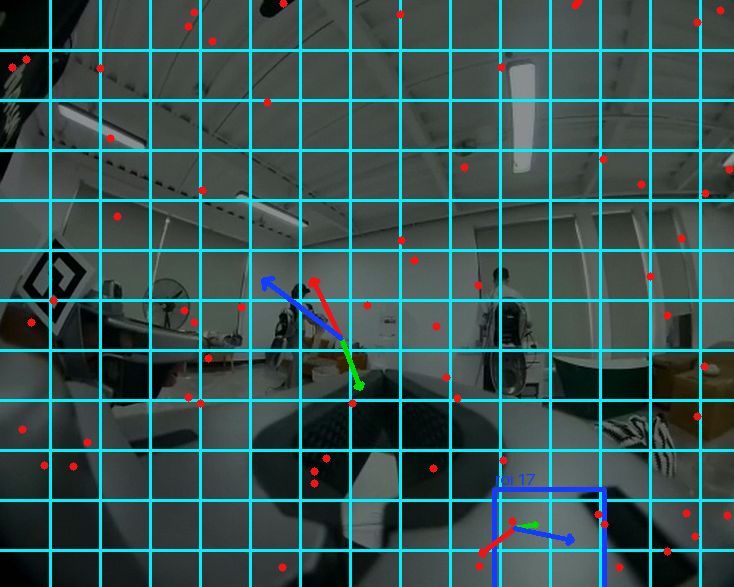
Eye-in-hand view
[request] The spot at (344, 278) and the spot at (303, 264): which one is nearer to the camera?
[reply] The nearer to the camera, of the spot at (344, 278) and the spot at (303, 264), is the spot at (344, 278).
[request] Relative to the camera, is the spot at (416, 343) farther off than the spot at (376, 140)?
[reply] Yes
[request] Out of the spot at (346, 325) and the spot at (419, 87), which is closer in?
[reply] Comparing how far the spot at (346, 325) and the spot at (419, 87) are from the camera, the nearer is the spot at (419, 87).
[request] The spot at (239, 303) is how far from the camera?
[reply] The spot at (239, 303) has a depth from the camera of 4.02 meters.
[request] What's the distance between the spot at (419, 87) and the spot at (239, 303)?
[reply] The real-world distance between the spot at (419, 87) and the spot at (239, 303) is approximately 4.54 meters.
